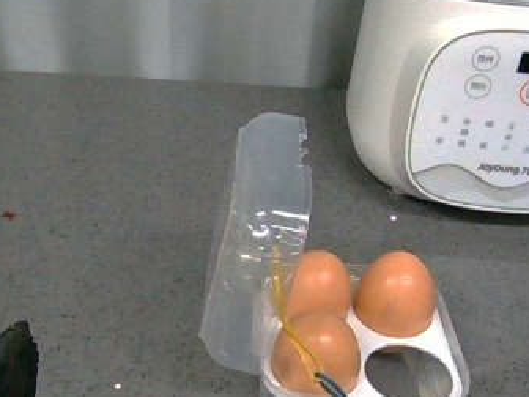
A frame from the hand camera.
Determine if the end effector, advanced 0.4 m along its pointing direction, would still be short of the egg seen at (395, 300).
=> No.
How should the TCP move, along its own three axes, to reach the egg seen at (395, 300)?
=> The TCP reaches the egg seen at (395, 300) after a tool-frame translation of 0.072 m right, 0.125 m down and 0.174 m forward.
